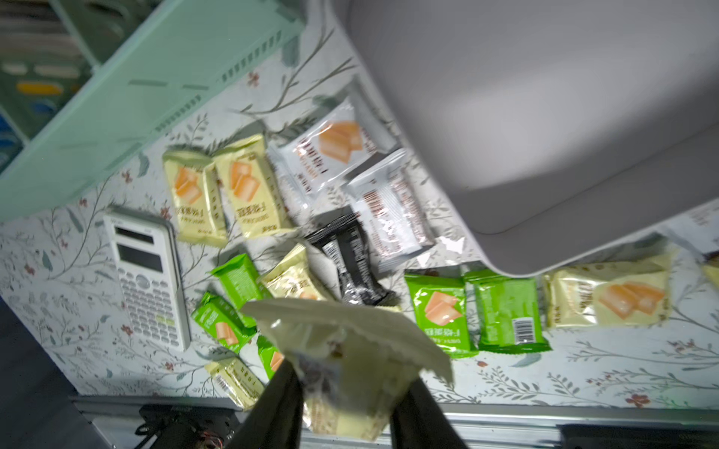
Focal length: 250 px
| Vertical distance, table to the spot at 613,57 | 0.00 m |
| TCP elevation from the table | 0.13 m |
